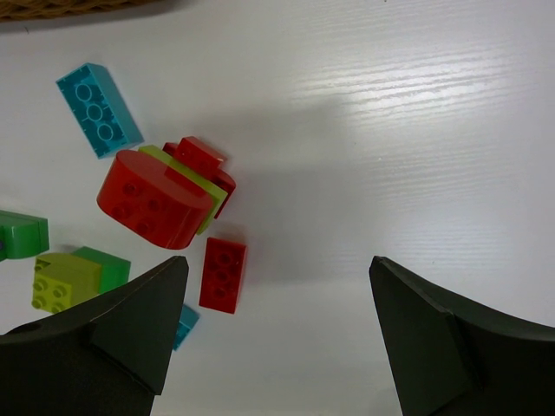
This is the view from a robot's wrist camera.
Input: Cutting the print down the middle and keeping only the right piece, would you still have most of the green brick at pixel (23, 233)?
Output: No
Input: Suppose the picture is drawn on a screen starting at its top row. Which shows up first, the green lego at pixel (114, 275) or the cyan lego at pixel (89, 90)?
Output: The cyan lego
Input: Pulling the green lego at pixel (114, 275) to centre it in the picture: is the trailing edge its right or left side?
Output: Left
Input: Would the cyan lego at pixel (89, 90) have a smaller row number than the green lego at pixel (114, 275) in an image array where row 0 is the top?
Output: Yes
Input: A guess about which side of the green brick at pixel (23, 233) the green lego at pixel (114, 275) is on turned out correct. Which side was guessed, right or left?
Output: Right
